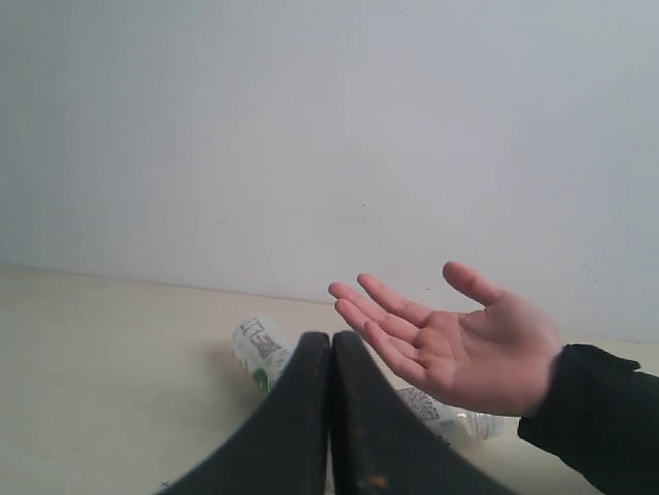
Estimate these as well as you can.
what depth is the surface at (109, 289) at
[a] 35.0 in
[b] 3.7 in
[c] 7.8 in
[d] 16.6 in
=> [a] 35.0 in
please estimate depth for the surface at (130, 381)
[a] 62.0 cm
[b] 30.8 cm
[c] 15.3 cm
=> [a] 62.0 cm
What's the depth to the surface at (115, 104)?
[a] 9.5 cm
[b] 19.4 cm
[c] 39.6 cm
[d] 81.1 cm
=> [d] 81.1 cm
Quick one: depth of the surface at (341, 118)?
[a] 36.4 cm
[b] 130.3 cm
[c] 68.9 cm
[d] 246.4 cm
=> [c] 68.9 cm
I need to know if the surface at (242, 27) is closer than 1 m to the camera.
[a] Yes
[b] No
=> [a] Yes
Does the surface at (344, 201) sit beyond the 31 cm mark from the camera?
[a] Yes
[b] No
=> [a] Yes
